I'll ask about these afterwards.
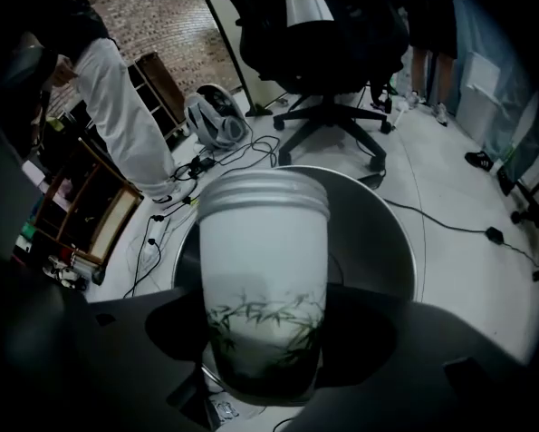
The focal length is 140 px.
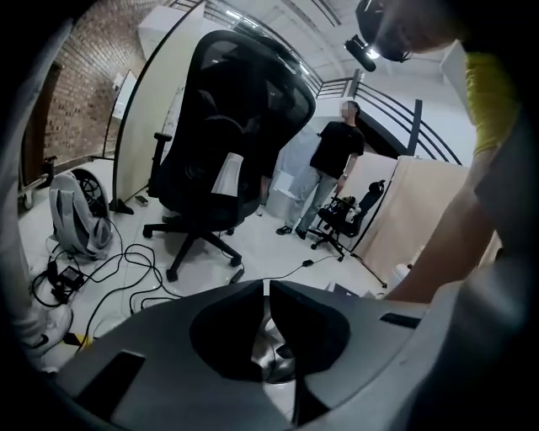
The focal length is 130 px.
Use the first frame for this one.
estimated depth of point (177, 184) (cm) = 69.3
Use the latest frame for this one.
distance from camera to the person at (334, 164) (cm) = 122.9
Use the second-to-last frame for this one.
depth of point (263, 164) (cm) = 62.8
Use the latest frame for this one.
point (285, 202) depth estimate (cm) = 188.5
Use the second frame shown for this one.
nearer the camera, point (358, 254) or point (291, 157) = point (358, 254)
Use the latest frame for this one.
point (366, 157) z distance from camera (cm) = 181.6
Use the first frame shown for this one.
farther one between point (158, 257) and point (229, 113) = point (229, 113)
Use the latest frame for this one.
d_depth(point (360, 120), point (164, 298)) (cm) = 167.9
